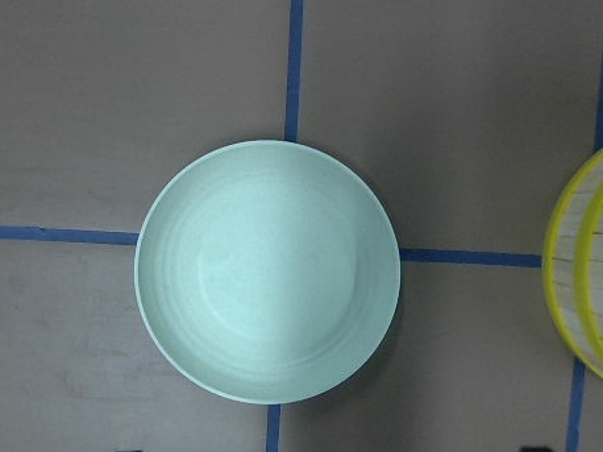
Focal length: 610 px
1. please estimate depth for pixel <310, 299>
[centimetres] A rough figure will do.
I'd estimate 48 cm.
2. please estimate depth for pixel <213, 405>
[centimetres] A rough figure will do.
I'd estimate 49 cm.
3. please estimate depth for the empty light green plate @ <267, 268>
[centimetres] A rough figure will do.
I'd estimate 48 cm.
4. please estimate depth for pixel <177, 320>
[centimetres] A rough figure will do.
I'd estimate 47 cm.
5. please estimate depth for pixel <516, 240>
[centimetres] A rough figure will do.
I'd estimate 49 cm.
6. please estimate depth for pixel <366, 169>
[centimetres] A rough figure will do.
I'd estimate 48 cm.
